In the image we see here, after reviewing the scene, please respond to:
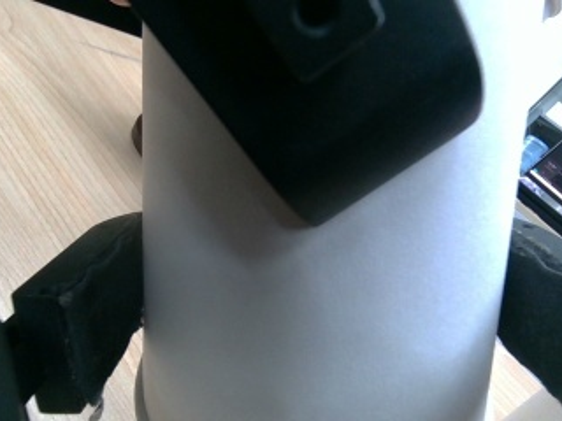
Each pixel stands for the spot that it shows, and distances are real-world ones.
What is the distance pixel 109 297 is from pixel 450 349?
61 millimetres

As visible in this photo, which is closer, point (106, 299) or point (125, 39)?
point (106, 299)

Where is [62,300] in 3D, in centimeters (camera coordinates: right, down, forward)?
(-3.4, 1.4, 5.8)

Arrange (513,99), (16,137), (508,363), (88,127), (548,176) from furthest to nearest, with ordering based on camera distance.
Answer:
1. (548,176)
2. (508,363)
3. (88,127)
4. (16,137)
5. (513,99)

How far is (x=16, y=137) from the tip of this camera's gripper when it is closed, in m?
0.220

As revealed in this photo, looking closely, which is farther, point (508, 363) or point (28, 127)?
point (508, 363)

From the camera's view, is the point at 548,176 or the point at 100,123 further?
the point at 548,176

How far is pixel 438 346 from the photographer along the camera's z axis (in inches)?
2.51

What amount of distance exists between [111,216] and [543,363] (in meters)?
0.228

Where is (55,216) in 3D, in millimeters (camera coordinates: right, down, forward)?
(-125, 3, 210)

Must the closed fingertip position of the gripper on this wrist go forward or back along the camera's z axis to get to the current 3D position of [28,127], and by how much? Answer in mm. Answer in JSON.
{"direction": "forward", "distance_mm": 139}

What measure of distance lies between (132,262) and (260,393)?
0.119 feet

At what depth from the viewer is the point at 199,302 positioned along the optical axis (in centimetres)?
6.4

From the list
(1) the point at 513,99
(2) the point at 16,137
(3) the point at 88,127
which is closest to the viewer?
(1) the point at 513,99

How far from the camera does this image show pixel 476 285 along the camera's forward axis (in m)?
0.063

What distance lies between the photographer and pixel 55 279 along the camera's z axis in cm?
6.2

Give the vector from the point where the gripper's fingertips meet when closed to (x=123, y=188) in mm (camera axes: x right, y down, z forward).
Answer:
(-117, -22, 151)

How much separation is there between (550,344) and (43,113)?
31.4cm

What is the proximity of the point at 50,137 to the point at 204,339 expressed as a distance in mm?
249

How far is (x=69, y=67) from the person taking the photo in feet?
1.126

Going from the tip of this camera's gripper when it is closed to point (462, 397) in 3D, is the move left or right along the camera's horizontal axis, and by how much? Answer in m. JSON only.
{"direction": "right", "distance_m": 0.025}

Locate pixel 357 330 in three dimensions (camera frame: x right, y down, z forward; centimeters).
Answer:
(1.2, 1.9, 6.0)

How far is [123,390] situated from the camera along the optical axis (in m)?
0.162

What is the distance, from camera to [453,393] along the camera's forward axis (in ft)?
0.224

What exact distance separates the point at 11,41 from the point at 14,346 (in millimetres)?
356

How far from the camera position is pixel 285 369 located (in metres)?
0.062

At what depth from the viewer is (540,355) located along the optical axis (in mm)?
69
